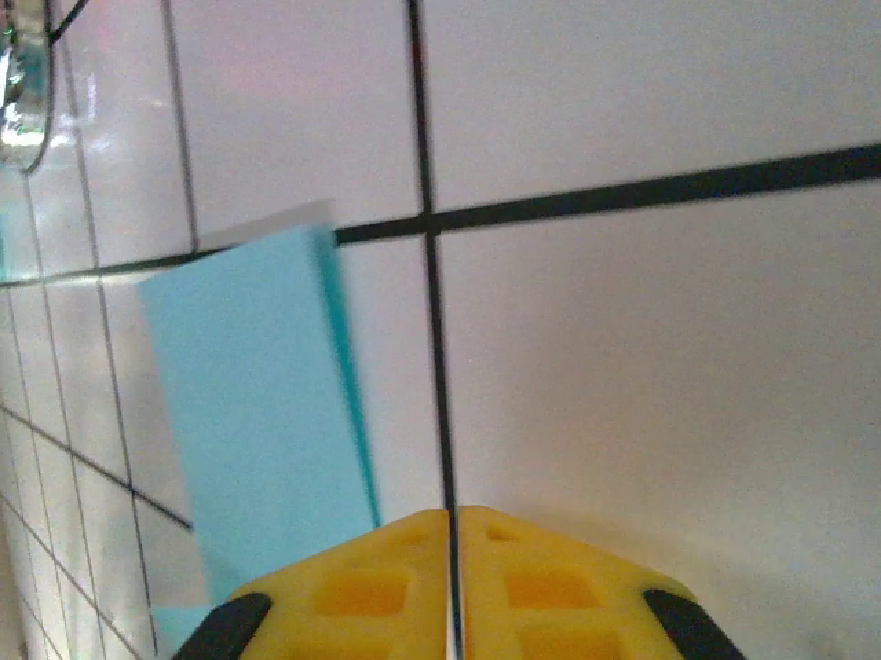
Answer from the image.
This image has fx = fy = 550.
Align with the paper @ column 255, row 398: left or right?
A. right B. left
B.
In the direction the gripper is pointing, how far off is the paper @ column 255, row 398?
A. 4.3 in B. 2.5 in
B.
